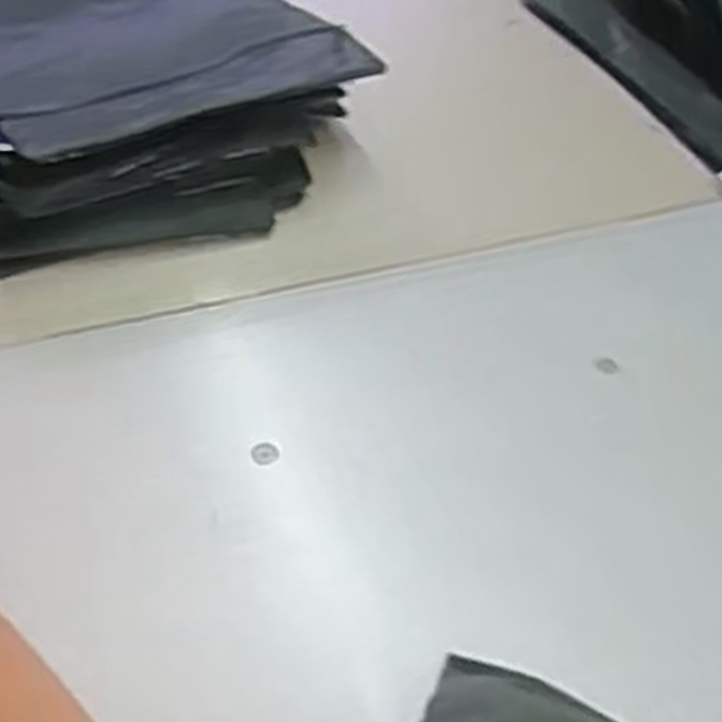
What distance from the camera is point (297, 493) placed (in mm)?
628

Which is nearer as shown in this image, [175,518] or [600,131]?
[175,518]

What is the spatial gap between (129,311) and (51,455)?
0.387 ft

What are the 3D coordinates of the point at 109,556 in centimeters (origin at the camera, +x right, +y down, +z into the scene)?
(-12.6, 9.7, 59.3)

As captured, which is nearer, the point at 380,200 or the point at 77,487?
the point at 77,487

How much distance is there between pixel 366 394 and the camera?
674 mm

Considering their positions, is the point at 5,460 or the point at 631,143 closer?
the point at 5,460

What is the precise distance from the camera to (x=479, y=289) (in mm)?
752

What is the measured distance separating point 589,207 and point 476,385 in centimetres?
21.0

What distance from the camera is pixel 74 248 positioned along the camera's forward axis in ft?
2.387

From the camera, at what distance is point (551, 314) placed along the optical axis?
74.2 cm

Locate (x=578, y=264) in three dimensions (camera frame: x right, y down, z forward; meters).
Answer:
(0.143, -0.064, 0.788)

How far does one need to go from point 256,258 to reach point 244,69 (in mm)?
144

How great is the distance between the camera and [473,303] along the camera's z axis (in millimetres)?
739

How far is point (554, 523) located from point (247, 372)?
0.187 m

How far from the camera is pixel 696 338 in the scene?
2.465 ft

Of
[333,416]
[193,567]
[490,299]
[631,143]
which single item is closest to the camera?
[193,567]

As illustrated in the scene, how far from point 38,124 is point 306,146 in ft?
0.591

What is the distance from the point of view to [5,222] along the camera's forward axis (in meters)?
0.706

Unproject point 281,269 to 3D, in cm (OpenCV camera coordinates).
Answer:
(-5.1, -5.9, 75.7)

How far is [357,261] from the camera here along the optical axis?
0.771 m

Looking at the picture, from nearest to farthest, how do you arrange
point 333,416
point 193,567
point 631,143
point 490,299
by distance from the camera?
point 193,567, point 333,416, point 490,299, point 631,143

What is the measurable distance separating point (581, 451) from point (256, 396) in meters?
0.184
